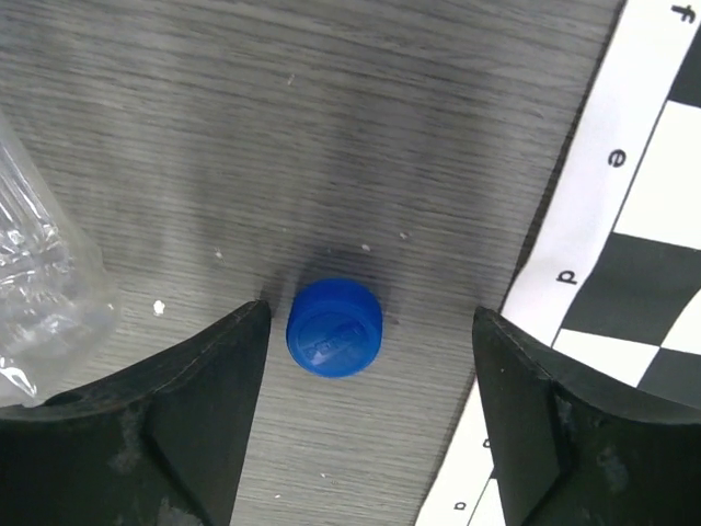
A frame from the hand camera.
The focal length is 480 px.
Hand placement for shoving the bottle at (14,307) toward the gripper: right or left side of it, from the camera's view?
left
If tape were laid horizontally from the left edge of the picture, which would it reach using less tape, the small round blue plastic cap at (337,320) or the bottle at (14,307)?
the bottle
